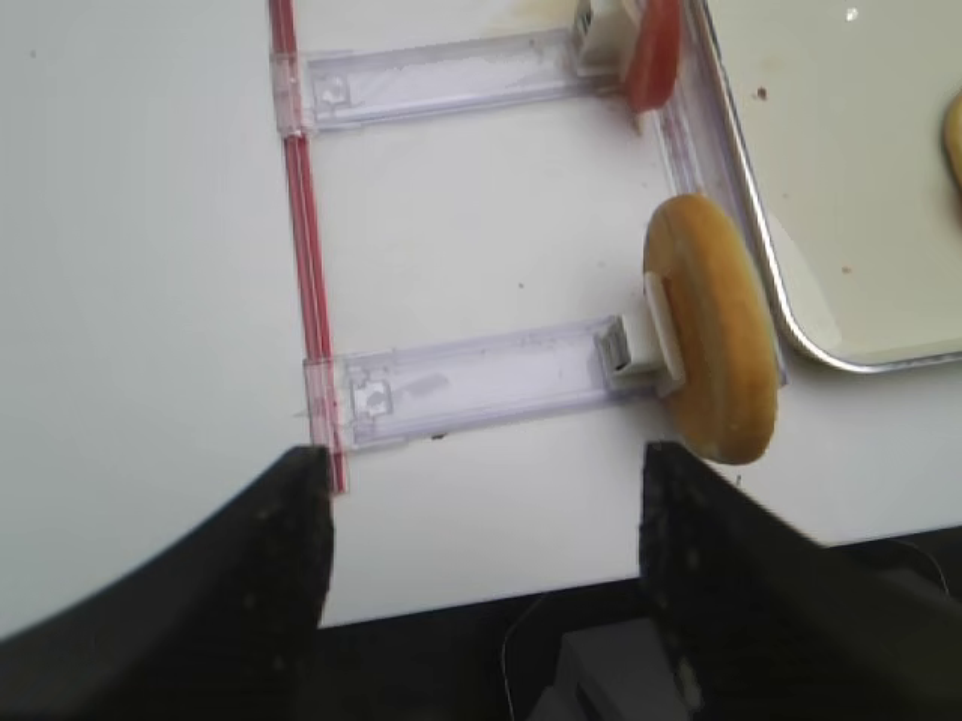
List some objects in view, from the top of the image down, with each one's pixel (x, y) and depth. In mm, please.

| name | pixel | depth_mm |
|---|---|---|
| red plastic piece | [651, 75] | 288 |
| clear plastic rail | [314, 93] | 332 |
| metal tray | [831, 108] | 331 |
| red strip | [296, 149] | 325 |
| clear plastic rail | [356, 401] | 299 |

